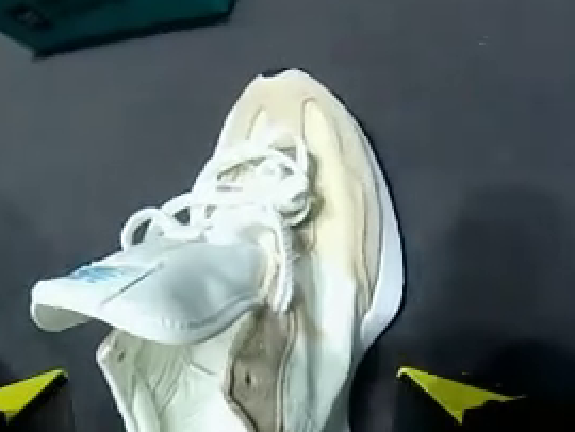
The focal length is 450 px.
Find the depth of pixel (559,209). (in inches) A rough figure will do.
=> 8 in
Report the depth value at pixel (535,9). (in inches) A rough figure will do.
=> 9 in
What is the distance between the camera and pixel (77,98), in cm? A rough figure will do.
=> 46 cm
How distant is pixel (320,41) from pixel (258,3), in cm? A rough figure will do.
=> 8 cm
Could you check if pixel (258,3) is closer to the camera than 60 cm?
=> yes
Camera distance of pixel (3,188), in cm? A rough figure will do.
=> 50 cm
